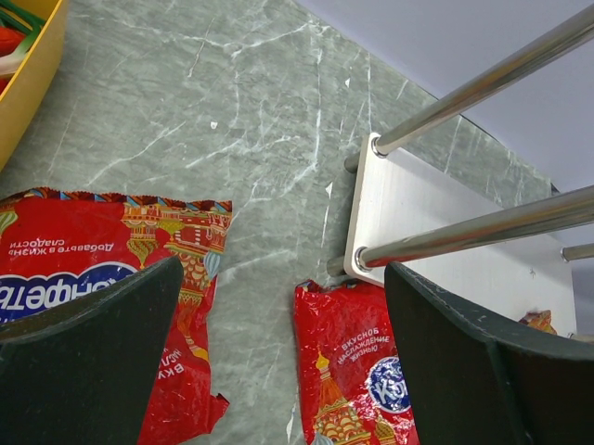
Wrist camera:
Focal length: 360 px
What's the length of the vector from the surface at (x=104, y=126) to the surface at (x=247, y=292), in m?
0.235
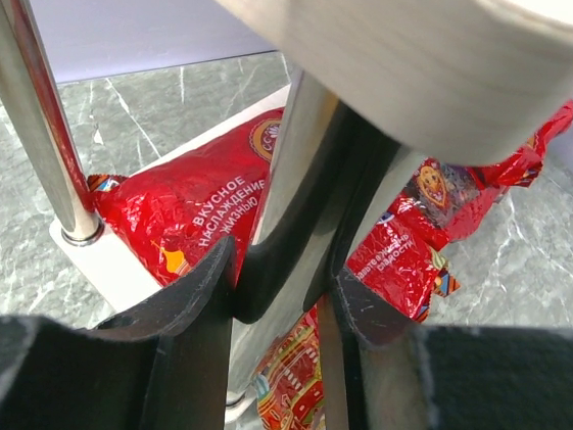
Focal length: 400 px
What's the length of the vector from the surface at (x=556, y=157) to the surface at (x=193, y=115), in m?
0.536
